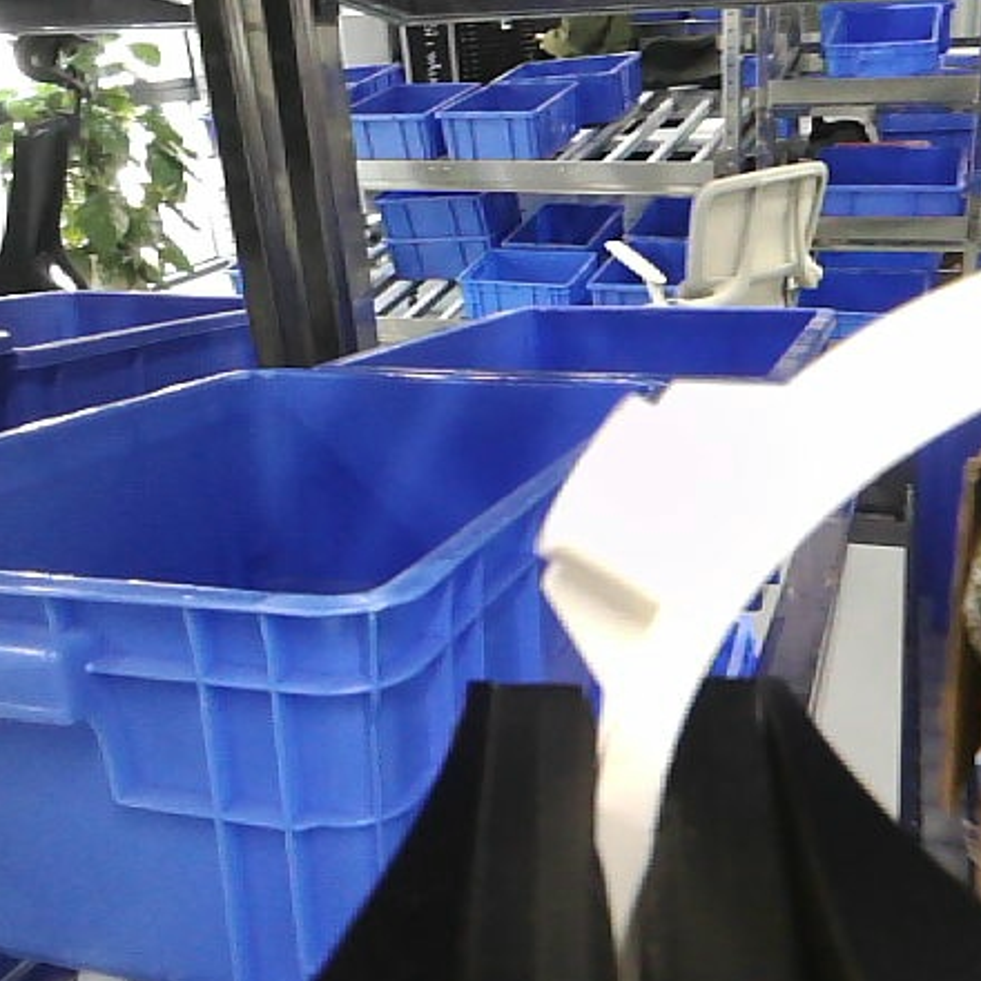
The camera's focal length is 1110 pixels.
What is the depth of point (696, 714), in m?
0.105
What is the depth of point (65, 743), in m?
0.390
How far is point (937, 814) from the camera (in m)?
0.536
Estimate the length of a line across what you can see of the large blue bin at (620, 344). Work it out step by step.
Real size ≈ 35.2 cm
Edges: (402, 344), (823, 344)
Size in the image = 823 − 402 = 421 px
